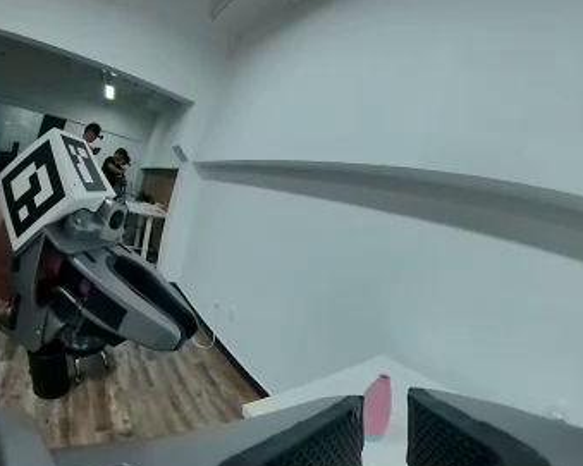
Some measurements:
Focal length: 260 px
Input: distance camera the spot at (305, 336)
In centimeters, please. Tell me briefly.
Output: The spot at (305, 336) lies at roughly 138cm from the camera.
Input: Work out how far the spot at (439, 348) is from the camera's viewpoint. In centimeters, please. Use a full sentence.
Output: The z-distance from the camera to the spot at (439, 348) is 79cm.
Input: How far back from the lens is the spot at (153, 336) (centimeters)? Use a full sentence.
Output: In camera coordinates, the spot at (153, 336) has a depth of 19cm.
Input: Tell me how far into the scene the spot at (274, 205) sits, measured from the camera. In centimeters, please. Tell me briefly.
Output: The depth of the spot at (274, 205) is 184cm.
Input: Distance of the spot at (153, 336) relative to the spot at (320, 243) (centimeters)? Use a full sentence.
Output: A straight line from the spot at (320, 243) to the spot at (153, 336) would be 124cm long.
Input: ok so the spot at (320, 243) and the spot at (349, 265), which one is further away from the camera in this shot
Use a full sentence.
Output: Comparing the spot at (320, 243) with the spot at (349, 265), the object at greater depth is the spot at (320, 243).
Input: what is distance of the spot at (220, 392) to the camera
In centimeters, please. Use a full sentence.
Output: The estimated depth of the spot at (220, 392) from the camera is 165cm.
